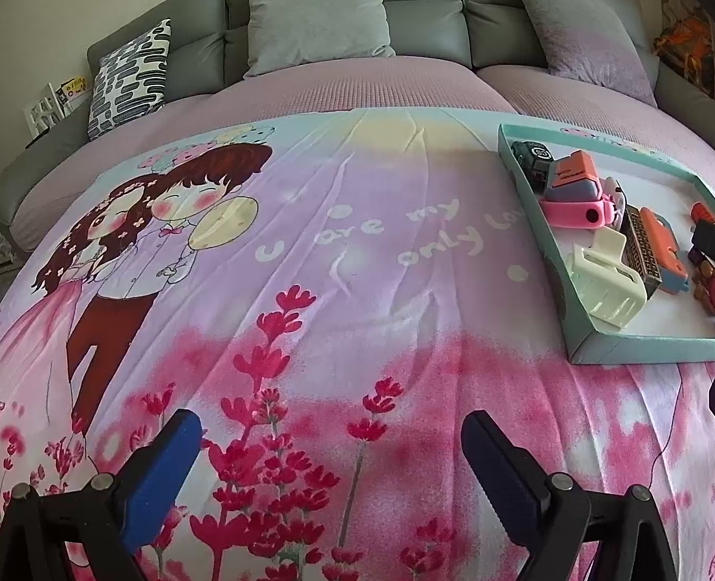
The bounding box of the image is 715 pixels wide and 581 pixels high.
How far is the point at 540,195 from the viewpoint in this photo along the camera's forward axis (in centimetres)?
22.8

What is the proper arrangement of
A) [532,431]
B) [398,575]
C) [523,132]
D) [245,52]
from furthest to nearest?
[245,52]
[523,132]
[532,431]
[398,575]

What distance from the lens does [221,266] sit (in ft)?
0.71

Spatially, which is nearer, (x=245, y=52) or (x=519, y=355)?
(x=519, y=355)

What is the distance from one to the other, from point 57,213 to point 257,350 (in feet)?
3.04

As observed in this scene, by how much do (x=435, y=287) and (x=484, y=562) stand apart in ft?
0.47

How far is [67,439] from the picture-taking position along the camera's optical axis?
12.9cm

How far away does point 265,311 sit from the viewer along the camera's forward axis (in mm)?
184

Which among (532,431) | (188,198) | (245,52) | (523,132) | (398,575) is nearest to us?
(398,575)

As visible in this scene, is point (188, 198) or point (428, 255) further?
point (188, 198)

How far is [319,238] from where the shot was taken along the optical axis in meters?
0.22

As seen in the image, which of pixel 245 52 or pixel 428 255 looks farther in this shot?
pixel 245 52

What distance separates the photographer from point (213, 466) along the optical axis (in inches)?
4.79

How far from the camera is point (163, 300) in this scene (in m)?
0.20

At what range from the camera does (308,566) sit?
91 millimetres

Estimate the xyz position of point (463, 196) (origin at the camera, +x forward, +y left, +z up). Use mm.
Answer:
(238, -83, 73)

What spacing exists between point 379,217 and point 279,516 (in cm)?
19.6

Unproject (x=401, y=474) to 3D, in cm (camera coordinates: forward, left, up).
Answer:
(11.6, -1.9, -7.3)

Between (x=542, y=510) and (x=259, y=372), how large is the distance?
0.14 metres

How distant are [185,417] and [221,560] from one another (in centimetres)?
6.9

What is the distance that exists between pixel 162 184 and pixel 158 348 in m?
0.24

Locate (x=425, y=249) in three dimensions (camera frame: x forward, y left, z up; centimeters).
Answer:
(20.6, -4.4, 2.7)

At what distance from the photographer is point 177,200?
0.29m
